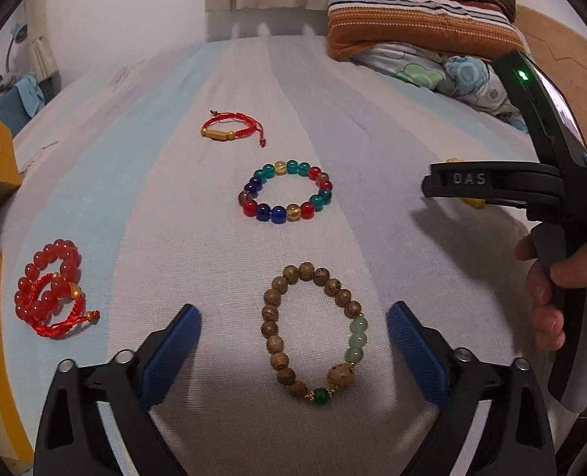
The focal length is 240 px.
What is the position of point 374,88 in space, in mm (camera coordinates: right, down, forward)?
(174, -321, 424)

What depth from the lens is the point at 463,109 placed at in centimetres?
44.5

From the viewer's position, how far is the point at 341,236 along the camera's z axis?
147mm

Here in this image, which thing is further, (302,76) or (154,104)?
(302,76)

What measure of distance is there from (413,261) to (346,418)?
3.93 inches

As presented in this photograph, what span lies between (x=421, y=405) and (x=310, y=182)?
0.533ft

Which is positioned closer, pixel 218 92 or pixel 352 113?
pixel 352 113

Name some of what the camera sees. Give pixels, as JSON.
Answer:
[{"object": "multicoloured bead bracelet", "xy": [286, 192]}, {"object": "yellow bracelet", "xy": [473, 202]}, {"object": "red cord bracelet", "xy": [231, 126]}, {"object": "pillow", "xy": [422, 27]}, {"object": "red bead bracelet", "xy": [50, 287]}, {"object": "brown wooden bead bracelet", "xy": [314, 332]}]

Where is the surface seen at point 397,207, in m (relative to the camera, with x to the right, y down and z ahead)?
(0.078, -0.023, 0.168)

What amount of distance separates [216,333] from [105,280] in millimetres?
83

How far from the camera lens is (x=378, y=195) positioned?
175mm

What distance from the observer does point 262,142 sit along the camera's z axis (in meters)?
0.211

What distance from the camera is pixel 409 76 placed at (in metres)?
0.543

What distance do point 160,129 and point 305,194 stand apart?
0.725 feet

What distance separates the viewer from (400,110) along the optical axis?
13.06 inches

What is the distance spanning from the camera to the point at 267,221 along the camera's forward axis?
15.1 centimetres

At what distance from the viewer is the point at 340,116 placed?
27.5cm

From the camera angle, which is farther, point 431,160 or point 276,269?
point 431,160
